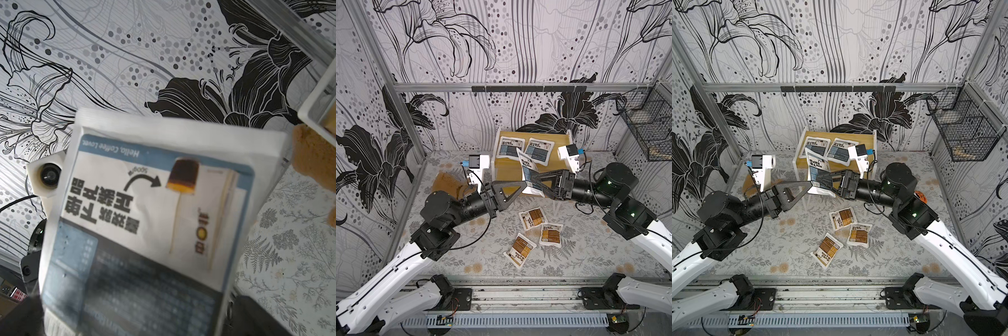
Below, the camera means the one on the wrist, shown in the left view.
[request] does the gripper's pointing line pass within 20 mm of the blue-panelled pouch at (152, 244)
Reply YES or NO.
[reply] NO.
